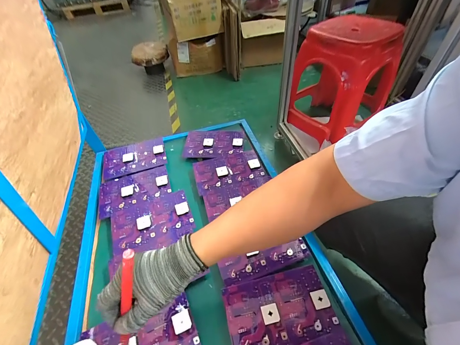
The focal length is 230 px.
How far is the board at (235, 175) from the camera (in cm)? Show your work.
Endpoints: (196, 183), (261, 163)
Physical size ≈ 20.5 cm
Apparent size = √((261 - 196)² + (183 - 163)²) = 68 px
Distance = focal length · physical size / apparent size = 230 · 20.5 / 68 = 69.3 cm
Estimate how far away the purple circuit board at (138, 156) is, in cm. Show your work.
Endpoints: (102, 166), (164, 150)
Physical size ≈ 21.3 cm
Apparent size = √((164 - 102)² + (166 - 150)²) = 64 px
Distance = focal length · physical size / apparent size = 230 · 21.3 / 64 = 76.5 cm
